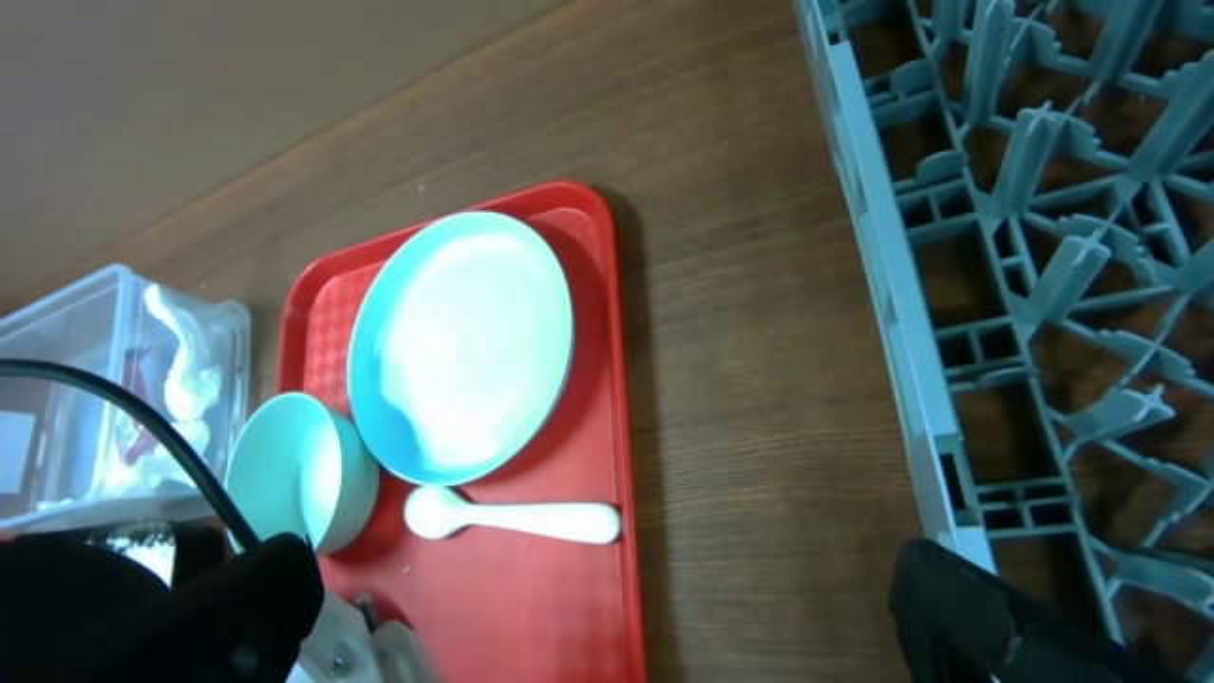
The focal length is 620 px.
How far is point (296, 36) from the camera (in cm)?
46.5
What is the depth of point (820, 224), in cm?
33.7
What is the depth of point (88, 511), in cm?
43.5
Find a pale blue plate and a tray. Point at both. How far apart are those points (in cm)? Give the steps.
Pale blue plate: pixel (461, 342), depth ≈ 42.5 cm
Tray: pixel (516, 604), depth ≈ 36.2 cm
Gap in the image plane ≈ 16.1 cm
Depth gap = 42.5 - 36.2 = 6.3 cm
Total distance = √(gap in the image plane² + depth gap²) = √(16.1² + 6.3²) = 17.3 cm
